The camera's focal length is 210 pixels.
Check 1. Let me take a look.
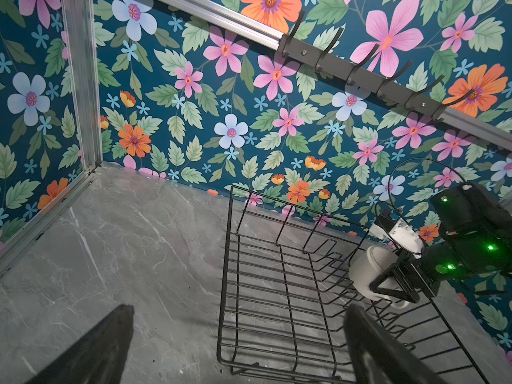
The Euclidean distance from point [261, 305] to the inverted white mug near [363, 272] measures 21.4 centimeters.
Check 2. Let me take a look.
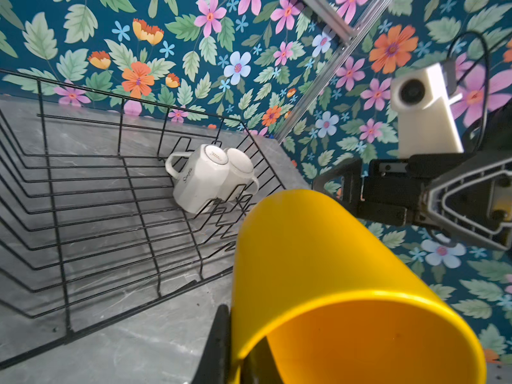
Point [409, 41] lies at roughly 65.2 centimeters from the camera.
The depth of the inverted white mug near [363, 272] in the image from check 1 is 44.1 centimeters.
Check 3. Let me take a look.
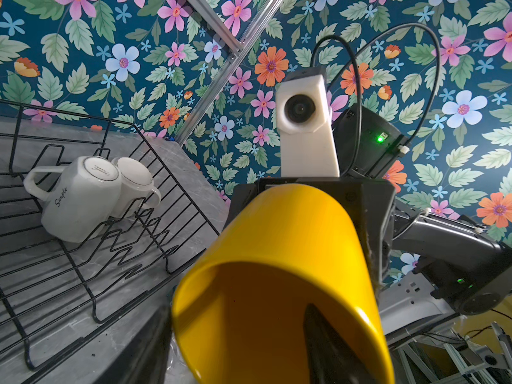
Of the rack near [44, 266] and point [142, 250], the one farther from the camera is point [142, 250].
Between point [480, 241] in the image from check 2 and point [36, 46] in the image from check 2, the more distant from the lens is point [36, 46] in the image from check 2.
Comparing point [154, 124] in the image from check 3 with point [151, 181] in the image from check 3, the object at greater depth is point [154, 124] in the image from check 3.
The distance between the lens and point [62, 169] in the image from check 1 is 49.3 centimeters.
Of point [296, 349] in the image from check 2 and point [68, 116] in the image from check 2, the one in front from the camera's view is point [296, 349] in the image from check 2.
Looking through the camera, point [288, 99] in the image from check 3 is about 16.0 centimeters away.
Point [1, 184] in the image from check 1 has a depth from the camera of 34.5 centimeters.
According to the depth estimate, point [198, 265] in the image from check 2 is 38.0 centimeters from the camera.
